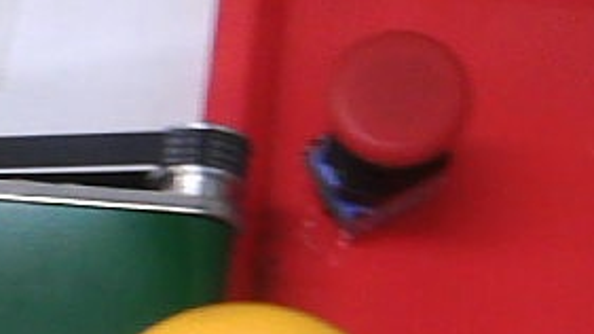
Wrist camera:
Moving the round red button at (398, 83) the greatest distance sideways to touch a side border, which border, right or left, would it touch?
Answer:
left
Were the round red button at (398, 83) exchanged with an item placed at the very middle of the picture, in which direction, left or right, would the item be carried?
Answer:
right
